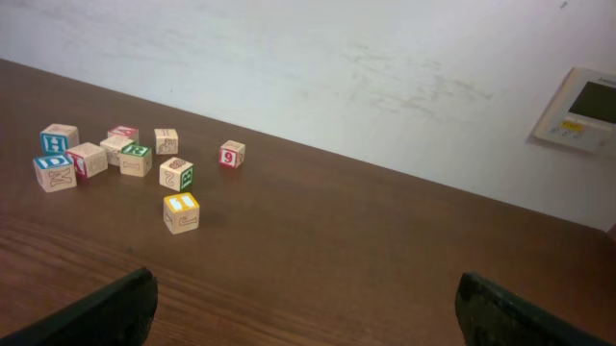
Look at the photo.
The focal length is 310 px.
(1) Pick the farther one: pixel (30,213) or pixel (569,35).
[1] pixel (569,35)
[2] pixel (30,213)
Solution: 1
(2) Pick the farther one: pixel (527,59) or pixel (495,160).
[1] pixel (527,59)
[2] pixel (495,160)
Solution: 2
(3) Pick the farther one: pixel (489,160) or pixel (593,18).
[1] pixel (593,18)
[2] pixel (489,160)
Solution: 2
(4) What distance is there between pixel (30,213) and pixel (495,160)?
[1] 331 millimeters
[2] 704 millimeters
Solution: 2
